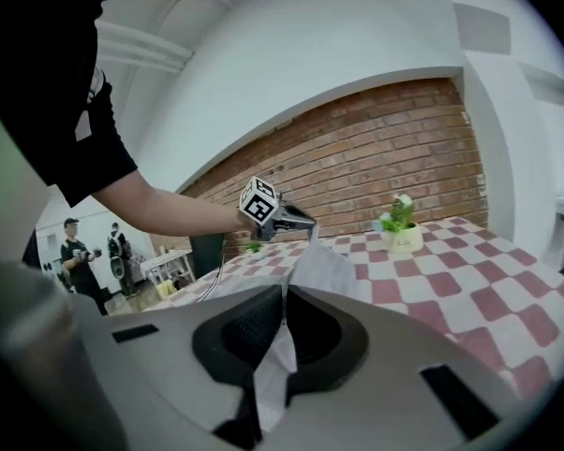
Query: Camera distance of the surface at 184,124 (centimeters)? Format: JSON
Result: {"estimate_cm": 97.0}
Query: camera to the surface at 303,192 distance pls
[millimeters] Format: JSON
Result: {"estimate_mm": 765}
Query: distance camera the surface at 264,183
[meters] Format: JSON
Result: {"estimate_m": 0.334}
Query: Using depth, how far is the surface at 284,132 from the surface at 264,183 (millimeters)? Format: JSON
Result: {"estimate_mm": 584}
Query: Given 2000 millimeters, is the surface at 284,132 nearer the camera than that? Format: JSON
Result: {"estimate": true}
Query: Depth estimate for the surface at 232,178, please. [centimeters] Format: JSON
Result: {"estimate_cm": 99.9}
